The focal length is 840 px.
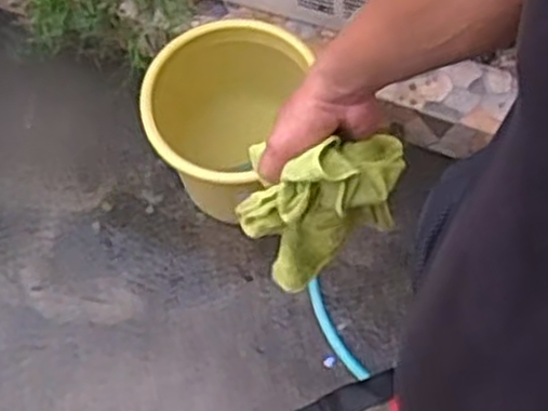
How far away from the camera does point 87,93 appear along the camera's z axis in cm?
179.6

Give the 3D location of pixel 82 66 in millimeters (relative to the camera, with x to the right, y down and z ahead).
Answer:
(-407, -296, 1809)

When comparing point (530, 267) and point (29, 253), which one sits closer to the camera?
point (530, 267)

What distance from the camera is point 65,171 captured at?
1738mm

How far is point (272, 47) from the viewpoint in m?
1.56

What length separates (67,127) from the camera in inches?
69.66

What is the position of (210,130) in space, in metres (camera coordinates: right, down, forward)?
(-0.116, -0.138, 1.545)

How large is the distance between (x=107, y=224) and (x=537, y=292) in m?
1.42

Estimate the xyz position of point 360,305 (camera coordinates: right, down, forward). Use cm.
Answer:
(16.1, 18.5, 155.6)

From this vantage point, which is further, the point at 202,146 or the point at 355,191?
the point at 202,146

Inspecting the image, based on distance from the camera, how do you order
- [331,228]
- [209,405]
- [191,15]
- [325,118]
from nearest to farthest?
1. [325,118]
2. [331,228]
3. [209,405]
4. [191,15]

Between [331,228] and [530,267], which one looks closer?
[530,267]

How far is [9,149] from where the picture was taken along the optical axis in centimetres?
175.7

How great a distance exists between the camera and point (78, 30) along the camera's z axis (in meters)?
1.77

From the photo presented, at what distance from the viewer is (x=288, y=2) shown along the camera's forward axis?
5.379ft

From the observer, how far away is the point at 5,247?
165.9 cm

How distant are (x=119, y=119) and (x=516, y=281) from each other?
151.2 centimetres

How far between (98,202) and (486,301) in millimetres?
1415

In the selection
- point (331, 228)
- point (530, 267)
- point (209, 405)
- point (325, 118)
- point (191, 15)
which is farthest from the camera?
point (191, 15)

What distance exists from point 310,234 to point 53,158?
3.430ft

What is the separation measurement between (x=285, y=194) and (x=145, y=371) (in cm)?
88.6

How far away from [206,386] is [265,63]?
0.60 meters

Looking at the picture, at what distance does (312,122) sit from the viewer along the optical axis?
71.4cm
